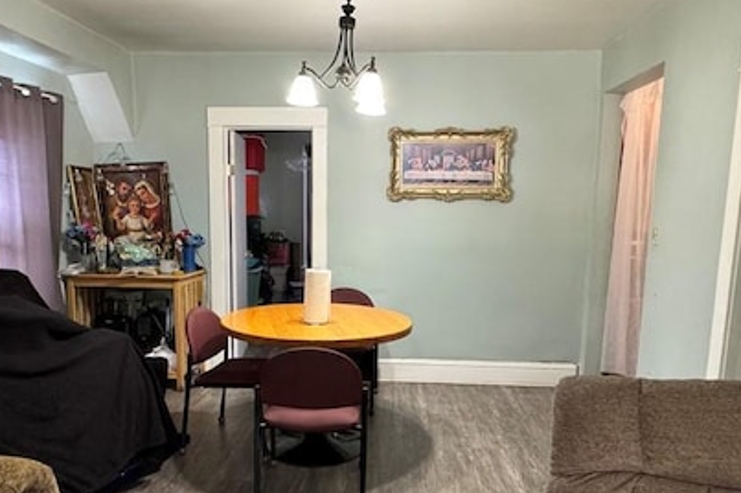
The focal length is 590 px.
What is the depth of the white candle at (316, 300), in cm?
297.5
